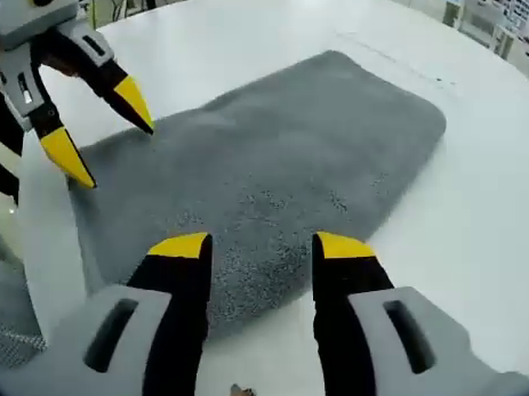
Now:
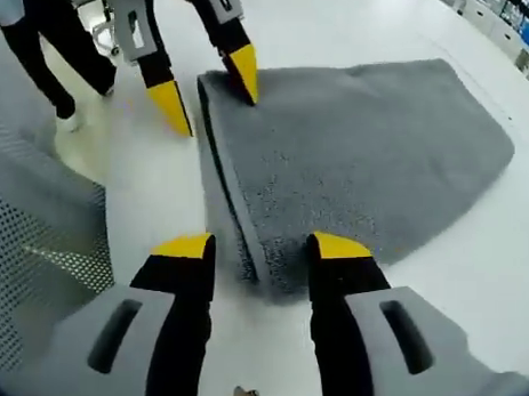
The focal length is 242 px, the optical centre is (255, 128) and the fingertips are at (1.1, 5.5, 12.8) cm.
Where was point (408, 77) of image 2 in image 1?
[301, 78]
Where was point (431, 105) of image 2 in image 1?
[332, 98]
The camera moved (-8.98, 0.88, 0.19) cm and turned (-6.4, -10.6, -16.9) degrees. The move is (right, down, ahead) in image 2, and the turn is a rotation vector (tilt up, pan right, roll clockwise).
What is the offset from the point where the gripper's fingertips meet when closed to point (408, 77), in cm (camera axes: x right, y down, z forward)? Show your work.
Same point in image 1: (301, 78)
Lens distortion: too large to triangulate
Depth ≈ 25.1 cm
Right of the camera ≈ 19.0 cm
Down from the camera ≈ -6.3 cm
Offset = (right, down, depth) - fingertips = (19.0, -6.3, 25.1) - (1.1, 5.5, 12.8) = (17.9, -11.8, 12.3) cm
Between the fingers? no
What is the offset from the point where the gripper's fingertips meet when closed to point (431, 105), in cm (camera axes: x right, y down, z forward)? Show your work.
Same point in image 1: (332, 98)
Lens distortion: too large to triangulate
Depth ≈ 22.4 cm
Right of the camera ≈ 20.3 cm
Down from the camera ≈ -2.6 cm
Offset = (right, down, depth) - fingertips = (20.3, -2.6, 22.4) - (1.1, 5.5, 12.8) = (19.2, -8.1, 9.6) cm
Between the fingers? no
